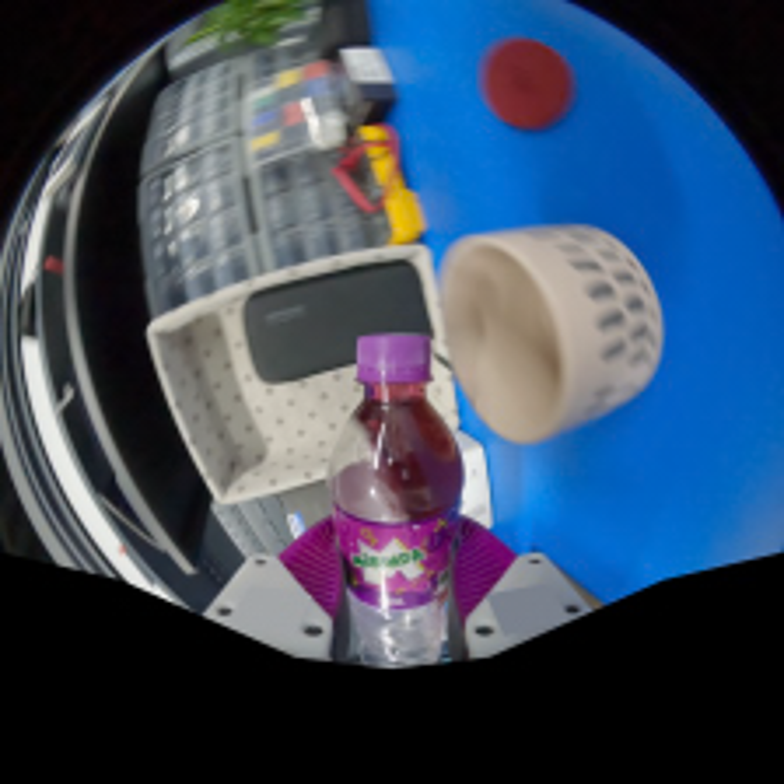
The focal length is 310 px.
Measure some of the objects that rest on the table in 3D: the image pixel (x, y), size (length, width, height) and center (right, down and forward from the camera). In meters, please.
beige perforated cup: [547, 330]; [0.093, 0.089, 0.091]; [0.085, -0.035, 0.132] m

